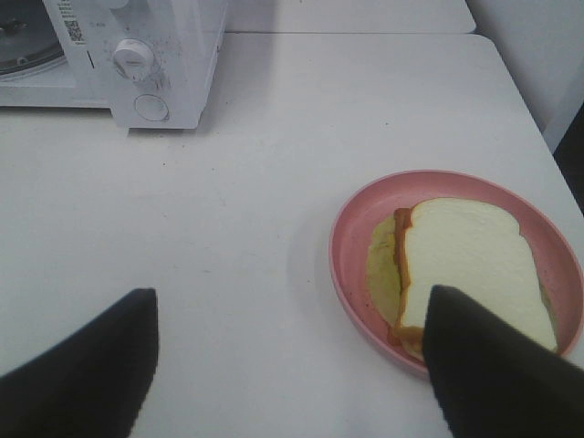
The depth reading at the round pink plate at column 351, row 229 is 42.4 centimetres.
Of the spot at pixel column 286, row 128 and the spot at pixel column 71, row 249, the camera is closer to the spot at pixel column 71, row 249.
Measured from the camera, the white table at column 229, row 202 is 47.0 centimetres away.
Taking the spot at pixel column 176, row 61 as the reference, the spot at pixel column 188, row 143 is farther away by 7.3 centimetres.
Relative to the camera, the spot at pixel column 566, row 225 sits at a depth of 44.7 centimetres.
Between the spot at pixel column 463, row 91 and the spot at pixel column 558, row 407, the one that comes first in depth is the spot at pixel column 558, row 407.
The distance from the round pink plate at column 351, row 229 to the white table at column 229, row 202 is 13.1 centimetres.
